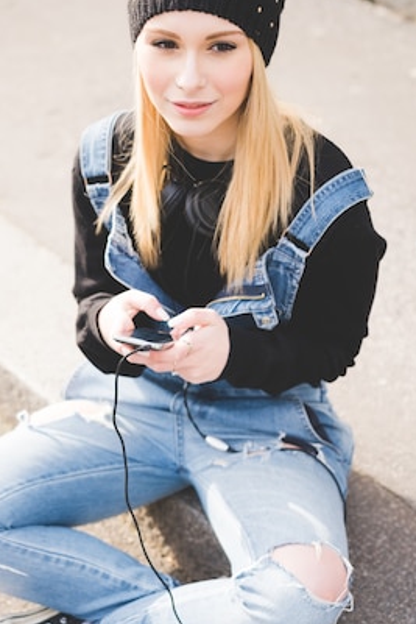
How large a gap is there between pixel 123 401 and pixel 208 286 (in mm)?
348

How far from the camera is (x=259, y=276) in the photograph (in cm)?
231

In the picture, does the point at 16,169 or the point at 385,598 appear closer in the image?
the point at 385,598

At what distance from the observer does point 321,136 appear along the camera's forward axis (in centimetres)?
234

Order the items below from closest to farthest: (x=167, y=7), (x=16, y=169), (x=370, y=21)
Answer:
(x=167, y=7)
(x=16, y=169)
(x=370, y=21)

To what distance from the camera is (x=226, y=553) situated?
227cm

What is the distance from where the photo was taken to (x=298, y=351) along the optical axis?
2.29 metres

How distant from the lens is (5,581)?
2335 millimetres

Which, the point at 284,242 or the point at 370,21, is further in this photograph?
the point at 370,21

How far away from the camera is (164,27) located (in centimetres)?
216

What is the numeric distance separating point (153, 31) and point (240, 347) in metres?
0.68

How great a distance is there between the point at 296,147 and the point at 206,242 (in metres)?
0.29

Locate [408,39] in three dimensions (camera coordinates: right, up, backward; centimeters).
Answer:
(93, 125, -492)

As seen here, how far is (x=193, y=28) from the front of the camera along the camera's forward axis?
2.14 meters

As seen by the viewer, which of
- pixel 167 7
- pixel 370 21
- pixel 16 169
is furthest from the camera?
pixel 370 21

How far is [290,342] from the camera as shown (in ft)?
7.53

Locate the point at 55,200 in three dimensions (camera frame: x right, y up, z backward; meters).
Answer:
(-0.57, 0.41, -3.88)

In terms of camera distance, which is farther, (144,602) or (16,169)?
(16,169)

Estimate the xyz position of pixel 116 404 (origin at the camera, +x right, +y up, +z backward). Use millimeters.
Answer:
(-212, -214, -2389)

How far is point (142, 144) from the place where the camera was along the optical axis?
7.67 ft

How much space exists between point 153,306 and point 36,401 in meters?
0.92

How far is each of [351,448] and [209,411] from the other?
367mm

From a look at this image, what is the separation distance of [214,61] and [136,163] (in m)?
0.32
